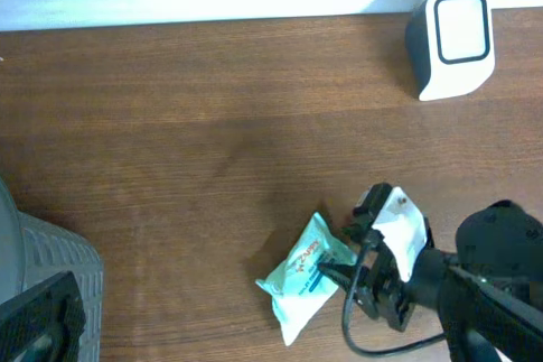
1. Which way is the teal packet from the fingertips, left or right, and how far? Reply in plain English.
Centering the tool tip on the teal packet calls for a sideways translation of 4.0 cm to the right.
2. How far ahead, along the approach direction, is the teal packet from the gripper fingers? Reply in plain English.
Ignoring sideways offset, the teal packet is ahead of the fingertips along the gripper's pointing direction by 24.6 cm.
